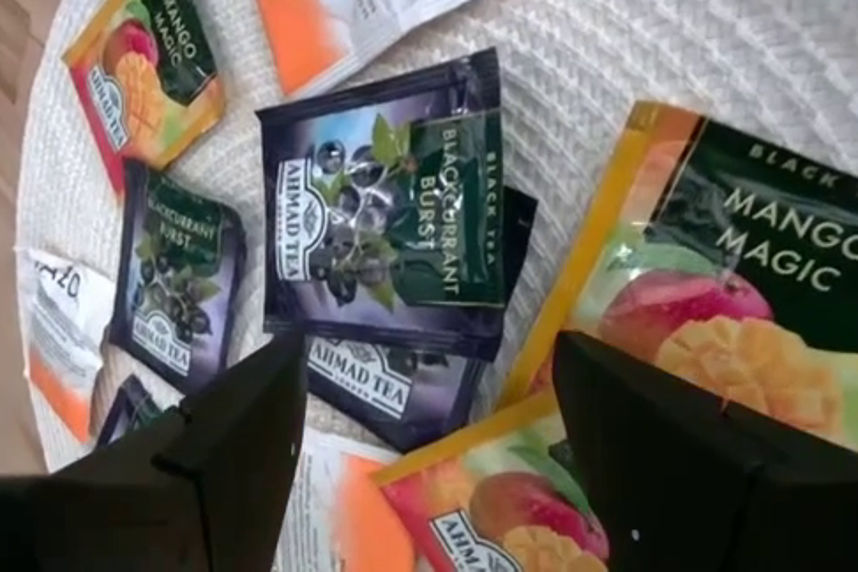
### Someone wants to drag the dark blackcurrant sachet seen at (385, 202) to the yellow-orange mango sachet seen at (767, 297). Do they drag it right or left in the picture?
right

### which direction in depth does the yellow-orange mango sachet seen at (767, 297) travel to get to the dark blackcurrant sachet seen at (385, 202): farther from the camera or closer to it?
farther

